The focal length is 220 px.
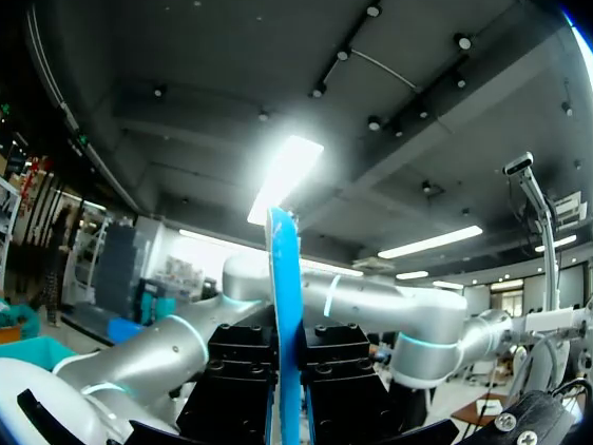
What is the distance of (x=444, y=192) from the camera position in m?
2.538

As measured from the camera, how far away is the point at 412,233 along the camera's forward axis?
11.829 feet

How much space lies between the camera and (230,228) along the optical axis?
15.057 ft

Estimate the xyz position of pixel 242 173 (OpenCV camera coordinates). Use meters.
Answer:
(-0.789, -0.720, 3.149)

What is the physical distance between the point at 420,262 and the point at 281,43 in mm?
5317

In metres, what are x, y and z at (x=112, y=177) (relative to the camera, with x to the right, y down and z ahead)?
(-3.203, -0.810, 2.862)

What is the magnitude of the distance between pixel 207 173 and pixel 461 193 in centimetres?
379.8

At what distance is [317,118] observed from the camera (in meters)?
2.069

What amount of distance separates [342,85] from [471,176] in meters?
1.903

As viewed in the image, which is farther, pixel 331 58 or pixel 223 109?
pixel 223 109

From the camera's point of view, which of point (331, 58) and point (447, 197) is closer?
point (331, 58)

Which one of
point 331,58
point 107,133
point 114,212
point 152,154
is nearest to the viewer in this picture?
point 331,58

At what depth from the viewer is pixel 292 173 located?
1981 mm

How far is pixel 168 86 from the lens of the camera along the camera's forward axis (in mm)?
1805

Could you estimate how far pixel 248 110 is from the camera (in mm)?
2097

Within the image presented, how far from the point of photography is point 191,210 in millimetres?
4477

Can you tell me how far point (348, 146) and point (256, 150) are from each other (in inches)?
43.08
